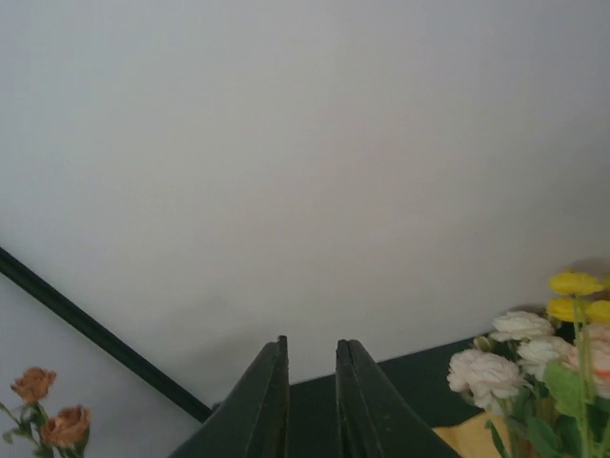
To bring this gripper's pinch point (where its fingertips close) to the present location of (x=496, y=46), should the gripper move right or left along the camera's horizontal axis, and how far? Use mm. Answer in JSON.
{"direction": "right", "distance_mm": 188}

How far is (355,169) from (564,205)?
0.824 feet

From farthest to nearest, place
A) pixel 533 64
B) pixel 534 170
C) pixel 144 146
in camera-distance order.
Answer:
pixel 144 146
pixel 534 170
pixel 533 64

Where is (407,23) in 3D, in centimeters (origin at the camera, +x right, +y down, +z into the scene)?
(10.5, -20.3, 36.3)

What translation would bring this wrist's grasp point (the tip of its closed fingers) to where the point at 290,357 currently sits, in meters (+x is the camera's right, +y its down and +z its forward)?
(-0.025, 0.222, 0.653)

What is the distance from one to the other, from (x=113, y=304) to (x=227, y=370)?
11.20 inches

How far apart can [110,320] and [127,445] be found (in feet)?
0.904

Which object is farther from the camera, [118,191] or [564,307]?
[118,191]

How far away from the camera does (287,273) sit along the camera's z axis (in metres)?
0.610

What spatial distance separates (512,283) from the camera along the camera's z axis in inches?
20.45

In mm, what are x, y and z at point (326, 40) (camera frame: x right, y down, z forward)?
(27, -199, 390)

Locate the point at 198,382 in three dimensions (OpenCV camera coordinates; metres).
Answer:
(-0.248, 0.367, 0.898)

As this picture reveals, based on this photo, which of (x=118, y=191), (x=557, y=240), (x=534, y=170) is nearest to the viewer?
(x=534, y=170)

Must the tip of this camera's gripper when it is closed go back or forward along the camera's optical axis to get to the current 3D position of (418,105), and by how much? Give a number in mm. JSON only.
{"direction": "forward", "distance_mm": 313}

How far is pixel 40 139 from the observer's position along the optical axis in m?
0.563

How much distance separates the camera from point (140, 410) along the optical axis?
86.0 centimetres

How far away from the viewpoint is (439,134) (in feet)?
1.385

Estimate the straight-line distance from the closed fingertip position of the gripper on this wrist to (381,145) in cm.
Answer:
38.7

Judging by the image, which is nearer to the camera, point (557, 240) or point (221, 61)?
point (221, 61)

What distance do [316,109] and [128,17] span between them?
23.9cm

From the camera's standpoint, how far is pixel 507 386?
44.3cm

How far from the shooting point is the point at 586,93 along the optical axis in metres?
0.366

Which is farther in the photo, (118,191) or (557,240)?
(118,191)

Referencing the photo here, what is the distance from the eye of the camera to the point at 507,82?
1.234 ft

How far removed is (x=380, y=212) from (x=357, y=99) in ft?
0.502

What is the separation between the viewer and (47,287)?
2.601ft

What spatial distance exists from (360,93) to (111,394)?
0.827 m
